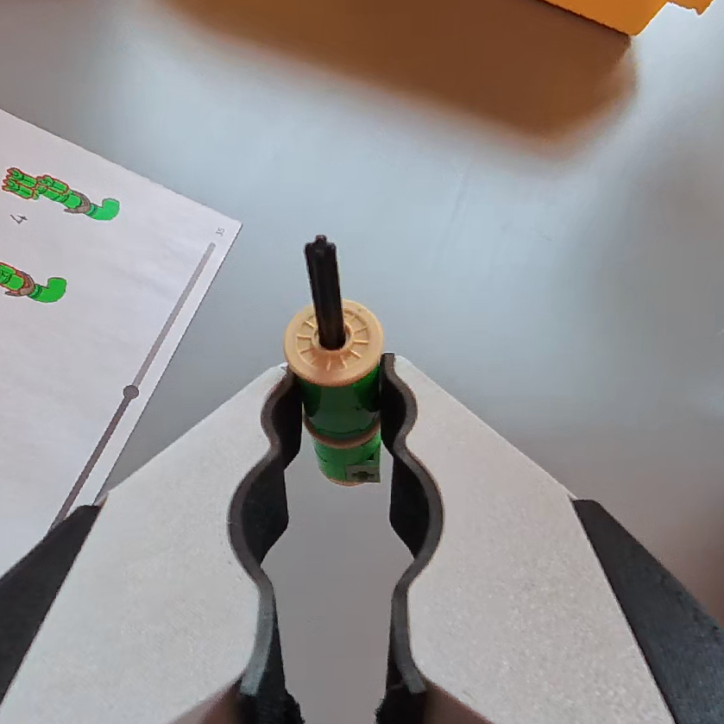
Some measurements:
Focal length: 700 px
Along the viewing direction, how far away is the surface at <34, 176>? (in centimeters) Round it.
~25 cm
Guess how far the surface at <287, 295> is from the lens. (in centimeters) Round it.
~26 cm
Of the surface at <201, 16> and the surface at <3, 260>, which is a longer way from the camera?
The surface at <201, 16>
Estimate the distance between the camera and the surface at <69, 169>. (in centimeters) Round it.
~26 cm
